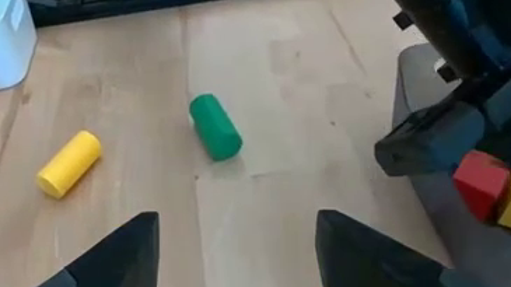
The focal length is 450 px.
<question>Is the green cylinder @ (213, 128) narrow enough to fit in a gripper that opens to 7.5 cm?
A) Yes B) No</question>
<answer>A)</answer>
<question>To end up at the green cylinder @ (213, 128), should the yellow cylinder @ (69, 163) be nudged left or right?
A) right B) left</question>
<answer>A)</answer>
